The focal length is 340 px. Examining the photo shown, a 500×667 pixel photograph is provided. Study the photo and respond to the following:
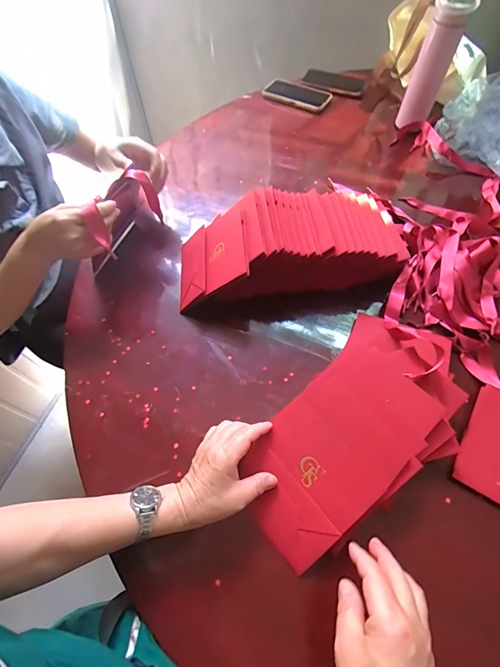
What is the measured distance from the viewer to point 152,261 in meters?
0.749

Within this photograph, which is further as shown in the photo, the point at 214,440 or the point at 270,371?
the point at 270,371

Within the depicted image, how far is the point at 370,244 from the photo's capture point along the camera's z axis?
510mm

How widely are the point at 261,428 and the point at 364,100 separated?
0.964 m

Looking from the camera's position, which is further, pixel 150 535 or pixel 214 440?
pixel 214 440

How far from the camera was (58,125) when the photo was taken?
2.373 feet

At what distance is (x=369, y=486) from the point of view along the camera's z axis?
38.2cm

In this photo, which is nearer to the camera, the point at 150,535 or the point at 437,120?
the point at 150,535

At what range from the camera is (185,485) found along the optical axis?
1.265 feet

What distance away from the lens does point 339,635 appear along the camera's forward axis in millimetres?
275

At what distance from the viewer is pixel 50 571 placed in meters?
0.316

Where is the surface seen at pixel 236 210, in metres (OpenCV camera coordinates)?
(-0.022, -0.199, 0.553)

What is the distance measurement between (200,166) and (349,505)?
930mm

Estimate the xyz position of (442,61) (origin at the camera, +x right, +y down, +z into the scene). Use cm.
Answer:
(40.0, -56.7, 70.8)

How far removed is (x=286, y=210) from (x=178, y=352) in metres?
0.279

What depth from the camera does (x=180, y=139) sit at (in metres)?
0.861

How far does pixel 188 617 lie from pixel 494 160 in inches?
36.97

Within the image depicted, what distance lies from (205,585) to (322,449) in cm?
20.1

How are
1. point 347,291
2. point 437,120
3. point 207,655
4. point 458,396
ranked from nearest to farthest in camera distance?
point 207,655 → point 458,396 → point 347,291 → point 437,120

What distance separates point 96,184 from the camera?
873 mm

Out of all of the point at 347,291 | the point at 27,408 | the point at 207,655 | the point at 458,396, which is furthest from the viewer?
the point at 27,408

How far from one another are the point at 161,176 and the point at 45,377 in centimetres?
105.9

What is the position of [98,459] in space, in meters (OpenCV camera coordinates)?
(-0.198, 0.165, 0.444)
